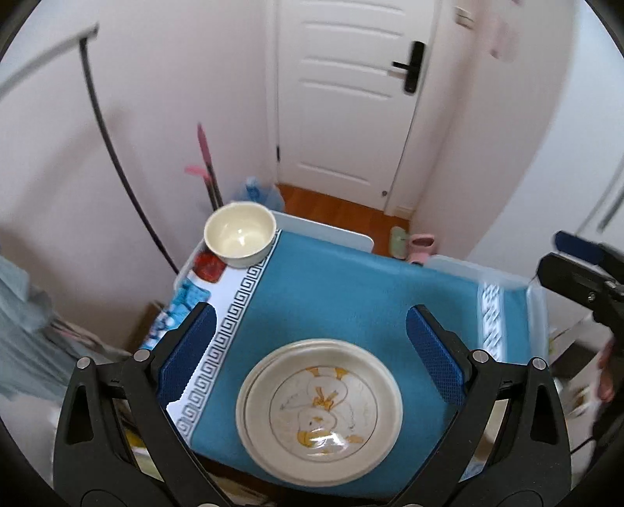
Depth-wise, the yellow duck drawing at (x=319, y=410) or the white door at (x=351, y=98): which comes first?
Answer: the yellow duck drawing
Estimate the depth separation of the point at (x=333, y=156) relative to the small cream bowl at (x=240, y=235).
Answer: 854 mm
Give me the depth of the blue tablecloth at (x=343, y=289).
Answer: 377 mm
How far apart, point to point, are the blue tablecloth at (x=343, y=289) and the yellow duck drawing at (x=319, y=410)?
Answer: 193 mm
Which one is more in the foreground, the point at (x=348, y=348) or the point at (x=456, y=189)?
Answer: the point at (x=348, y=348)
